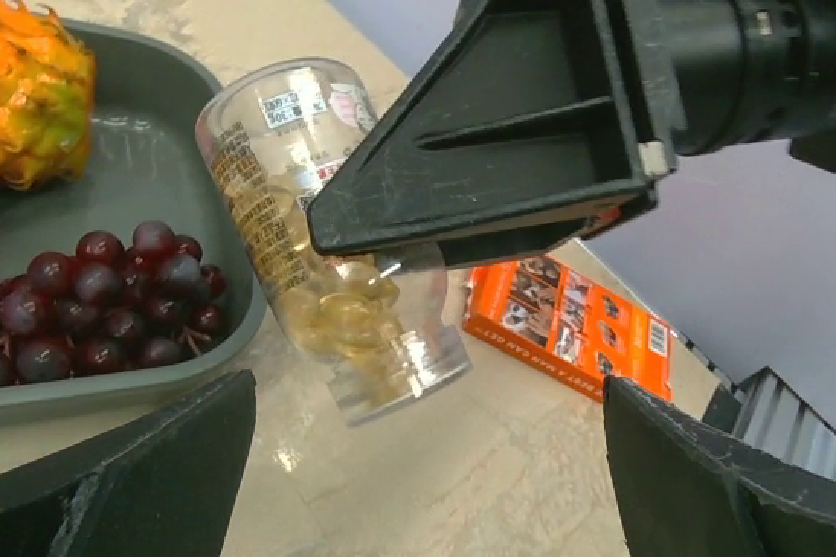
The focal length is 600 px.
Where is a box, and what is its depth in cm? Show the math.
Position in the image: (533, 307)
Endpoints: (472, 275), (669, 379)
Apparent size = sqrt((669 - 472)^2 + (379 - 275)^2) = 223 px
Physical size ≈ 18.3 cm
Distance = focal length * physical size / apparent size = 600 * 18.3 / 223 = 49.2 cm
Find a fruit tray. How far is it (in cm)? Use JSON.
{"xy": [147, 170], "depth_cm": 39.8}
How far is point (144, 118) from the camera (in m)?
0.413
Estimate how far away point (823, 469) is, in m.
0.541
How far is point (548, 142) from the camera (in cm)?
15.3
